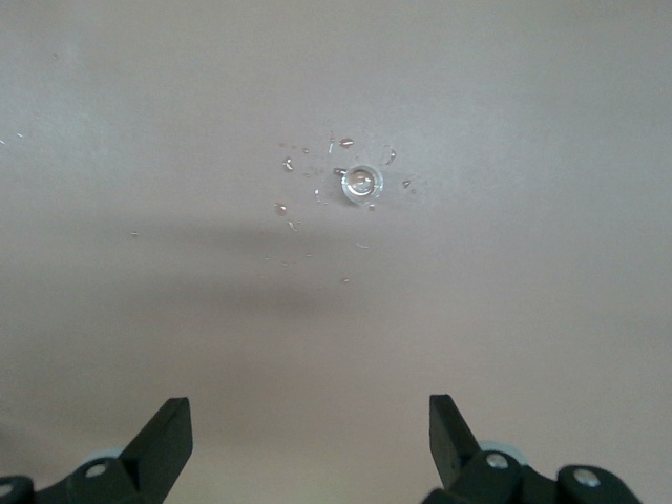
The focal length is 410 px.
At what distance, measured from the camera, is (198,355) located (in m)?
0.618

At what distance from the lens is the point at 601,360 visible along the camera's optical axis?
0.608 m

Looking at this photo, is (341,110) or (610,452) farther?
(610,452)

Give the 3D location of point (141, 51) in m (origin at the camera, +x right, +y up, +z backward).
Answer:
(-0.267, 0.273, -0.544)

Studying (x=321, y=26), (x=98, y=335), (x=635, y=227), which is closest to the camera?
(x=321, y=26)

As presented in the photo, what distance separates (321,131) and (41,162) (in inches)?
15.83

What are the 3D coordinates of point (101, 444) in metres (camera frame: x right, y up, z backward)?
(-0.382, -0.308, -0.648)

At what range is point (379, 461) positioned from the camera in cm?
64.4

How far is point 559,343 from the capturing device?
0.605m

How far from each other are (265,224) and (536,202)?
15.15 inches

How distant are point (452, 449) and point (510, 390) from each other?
570 mm

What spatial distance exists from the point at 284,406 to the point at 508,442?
358 mm

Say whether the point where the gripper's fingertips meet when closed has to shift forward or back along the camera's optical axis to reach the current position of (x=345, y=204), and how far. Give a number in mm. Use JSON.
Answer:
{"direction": "forward", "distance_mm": 411}

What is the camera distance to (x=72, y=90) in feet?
1.820

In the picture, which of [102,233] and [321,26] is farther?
[102,233]

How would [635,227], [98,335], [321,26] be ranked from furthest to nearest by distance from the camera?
[98,335], [635,227], [321,26]

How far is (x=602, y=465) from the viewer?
0.638 m

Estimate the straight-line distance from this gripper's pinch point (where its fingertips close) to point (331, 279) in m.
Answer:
0.431

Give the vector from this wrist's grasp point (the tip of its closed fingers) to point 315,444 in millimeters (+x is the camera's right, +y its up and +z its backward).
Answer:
(-25, -243, -477)

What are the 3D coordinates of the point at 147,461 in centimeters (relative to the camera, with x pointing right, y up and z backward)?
(-5.5, -6.0, -11.6)

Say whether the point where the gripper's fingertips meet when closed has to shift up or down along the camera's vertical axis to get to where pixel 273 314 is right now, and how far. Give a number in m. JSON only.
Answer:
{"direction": "down", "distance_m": 0.031}

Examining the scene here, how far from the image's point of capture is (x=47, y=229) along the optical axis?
589mm

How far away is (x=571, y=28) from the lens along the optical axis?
53.0 centimetres

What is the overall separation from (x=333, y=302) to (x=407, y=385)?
174 millimetres

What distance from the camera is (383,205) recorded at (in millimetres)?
574

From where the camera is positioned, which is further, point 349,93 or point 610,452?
point 610,452

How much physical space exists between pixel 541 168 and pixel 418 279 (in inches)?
9.06
